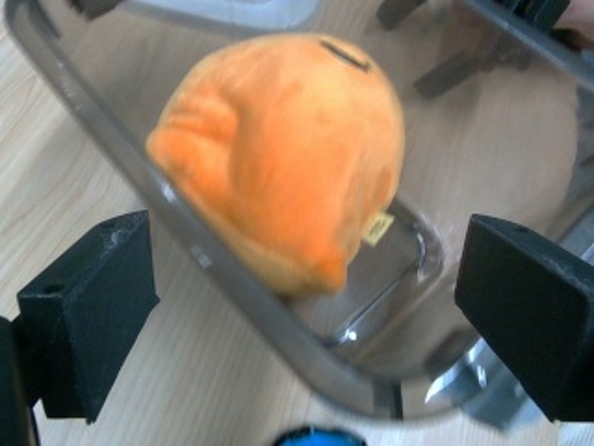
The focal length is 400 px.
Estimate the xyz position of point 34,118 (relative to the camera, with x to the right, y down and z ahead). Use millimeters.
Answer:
(-198, -79, 289)

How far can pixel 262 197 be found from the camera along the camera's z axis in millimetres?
170

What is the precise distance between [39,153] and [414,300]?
0.904ft

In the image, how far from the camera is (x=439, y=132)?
1.014 feet

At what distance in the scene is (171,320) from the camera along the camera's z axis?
0.23 metres

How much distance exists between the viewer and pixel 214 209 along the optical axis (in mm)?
176

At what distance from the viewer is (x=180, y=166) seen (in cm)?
17.8

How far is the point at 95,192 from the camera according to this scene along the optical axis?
0.27 meters

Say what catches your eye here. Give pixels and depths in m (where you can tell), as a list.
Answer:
- blue toy car (312, 437)
- orange plush toy (284, 147): 0.169 m

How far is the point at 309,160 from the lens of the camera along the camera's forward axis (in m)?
0.17

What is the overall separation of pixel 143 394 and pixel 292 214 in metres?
0.14

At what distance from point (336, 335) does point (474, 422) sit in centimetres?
8.6

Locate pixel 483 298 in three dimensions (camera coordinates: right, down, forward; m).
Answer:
(0.042, 0.017, 0.095)

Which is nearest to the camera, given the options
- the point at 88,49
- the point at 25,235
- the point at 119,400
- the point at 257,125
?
the point at 257,125

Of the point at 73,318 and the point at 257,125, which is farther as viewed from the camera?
the point at 257,125

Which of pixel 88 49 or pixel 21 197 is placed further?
pixel 88 49

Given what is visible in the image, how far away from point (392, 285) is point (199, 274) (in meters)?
0.12

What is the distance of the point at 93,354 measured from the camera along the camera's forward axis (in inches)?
2.78
